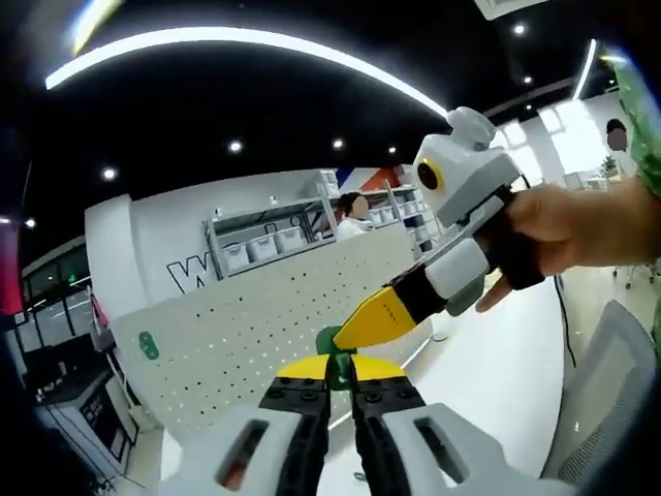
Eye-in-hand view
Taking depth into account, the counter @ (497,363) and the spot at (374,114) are 370.3 centimeters apart.
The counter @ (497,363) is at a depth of 34.3 centimeters.
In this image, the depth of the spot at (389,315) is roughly 10.8 centimeters.
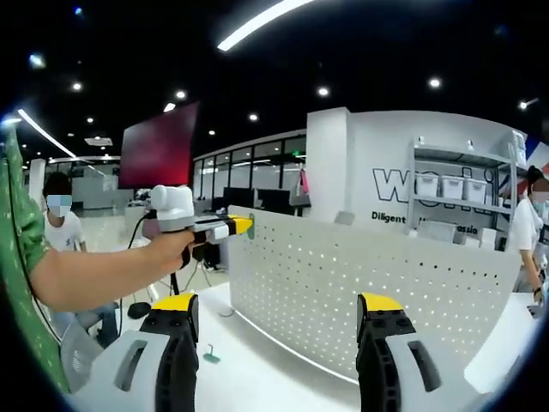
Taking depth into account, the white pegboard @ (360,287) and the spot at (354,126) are 287.4 centimeters apart.
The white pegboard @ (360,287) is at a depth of 27.2 centimeters.
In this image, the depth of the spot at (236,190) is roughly 308.7 centimeters.
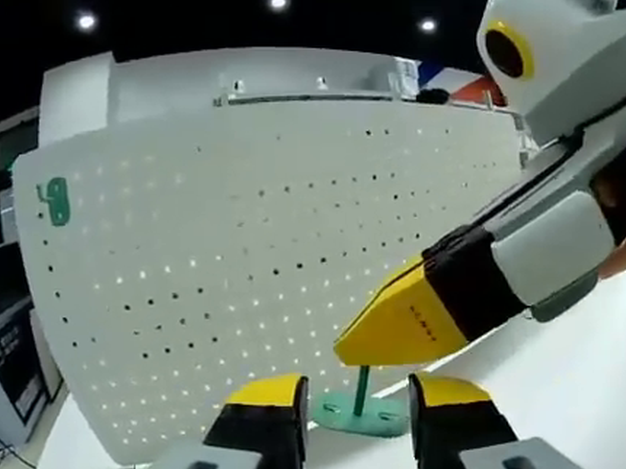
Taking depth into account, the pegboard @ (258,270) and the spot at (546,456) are 27.7 centimeters apart.
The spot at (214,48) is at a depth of 246.6 centimeters.
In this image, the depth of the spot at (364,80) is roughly 305.2 centimeters.
